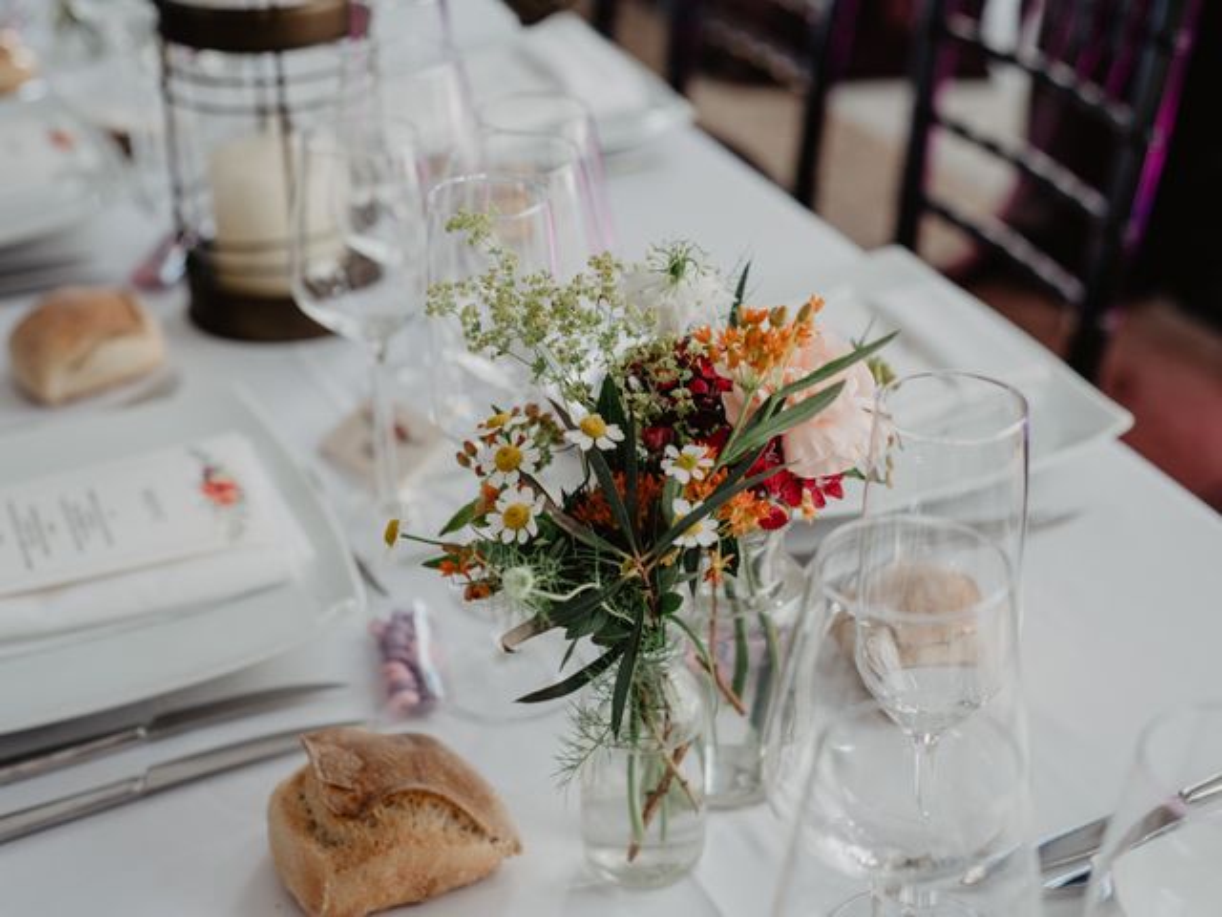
1. Depth estimate for the white plate at pixel x=967, y=346, please. Roughly is fine. Spell it out.
One hundred twenty-one centimetres.
2. How far is the stemmed glass at pixel x=474, y=404 from where the picture was taken? Roughly is fine. Spell it out.
One hundred one centimetres.
3. In terms of distance from the camera, does the glass vase at pixel x=743, y=661 exceed the wine glass at pixel x=359, y=251? Reply YES or NO.
NO.
4. 50 centimetres: is pixel x=363, y=262 farther than that from the camera? Reply YES or NO.
YES.
5. How far back from the lens is the bouquet in glass jar at pixel x=640, y=501? Roughly is fine. Spell it out.
Eighty-four centimetres.
6. Calculate the distance from the stemmed glass at pixel x=474, y=404 to the bouquet in glass jar at pixel x=640, y=501. Roughly is fine. Spell it out.
Nineteen centimetres.
7. Check whether pixel x=1137, y=568 lies at a greater depth than pixel x=671, y=195. Reply YES or NO.
NO.
8. Is pixel x=344, y=635 more than 200 centimetres from where the picture was taken? Reply YES or NO.
NO.
